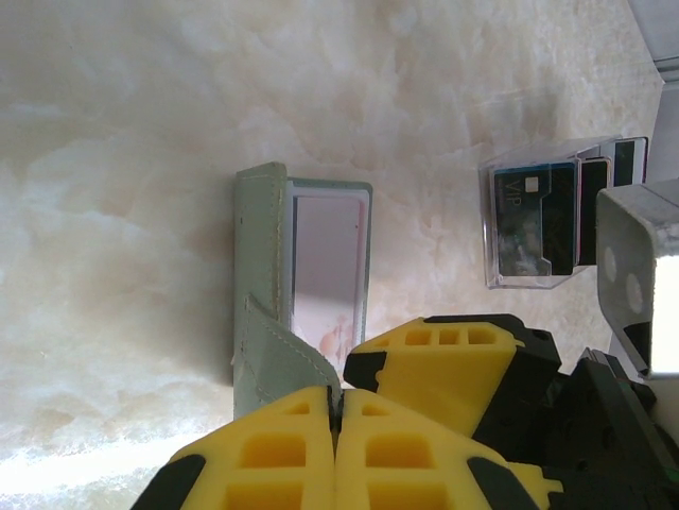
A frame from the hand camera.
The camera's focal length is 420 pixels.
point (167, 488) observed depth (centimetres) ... 5.4
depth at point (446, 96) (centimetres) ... 27.9
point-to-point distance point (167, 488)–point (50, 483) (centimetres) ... 13.8
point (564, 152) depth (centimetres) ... 31.5
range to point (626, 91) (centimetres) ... 53.0
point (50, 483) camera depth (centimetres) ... 15.2
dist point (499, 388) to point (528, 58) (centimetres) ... 30.7
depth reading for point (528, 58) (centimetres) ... 34.7
